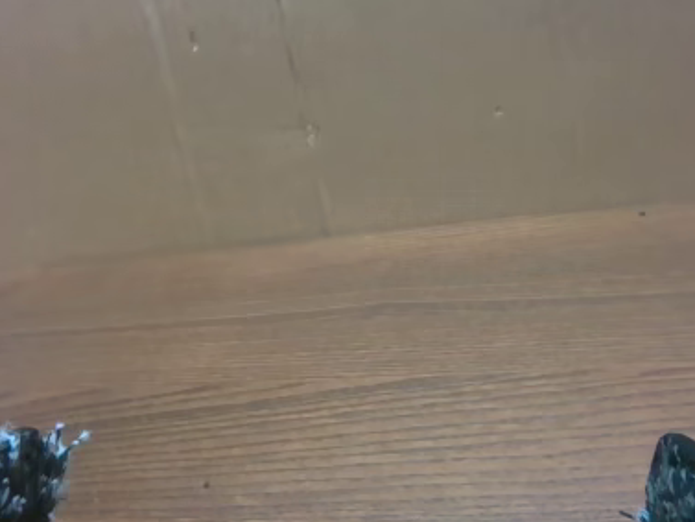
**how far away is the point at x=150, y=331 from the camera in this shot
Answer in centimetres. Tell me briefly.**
The depth of the point at x=150, y=331 is 54.9 cm.

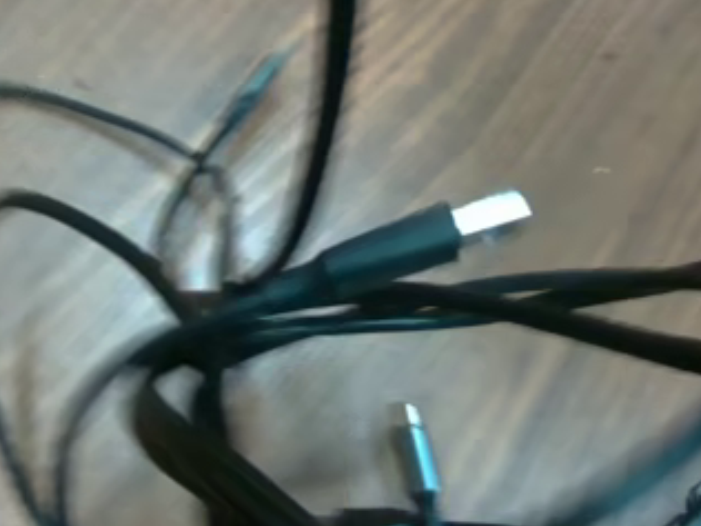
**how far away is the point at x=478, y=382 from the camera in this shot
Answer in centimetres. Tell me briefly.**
The depth of the point at x=478, y=382 is 29.1 cm.

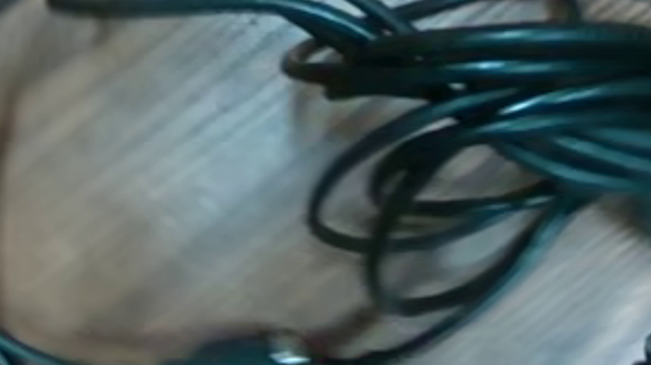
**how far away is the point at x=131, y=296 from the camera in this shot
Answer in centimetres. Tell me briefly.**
The depth of the point at x=131, y=296 is 22.3 cm.

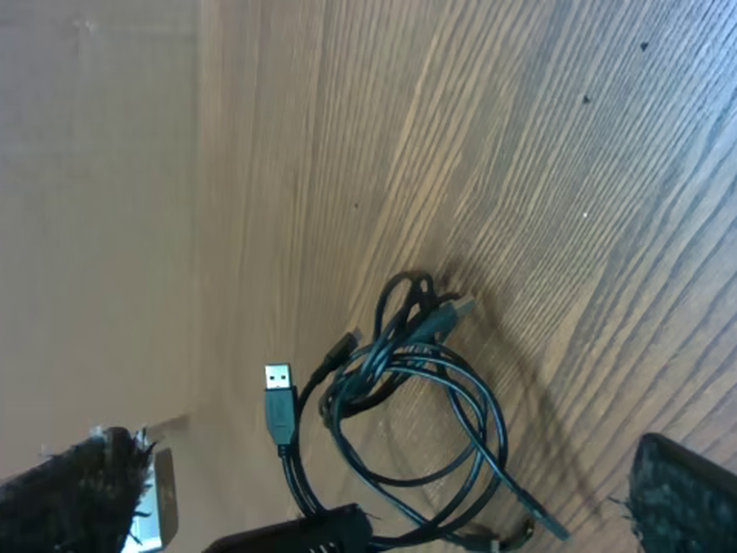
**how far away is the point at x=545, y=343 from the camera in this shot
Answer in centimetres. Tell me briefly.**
The depth of the point at x=545, y=343 is 28.5 cm.

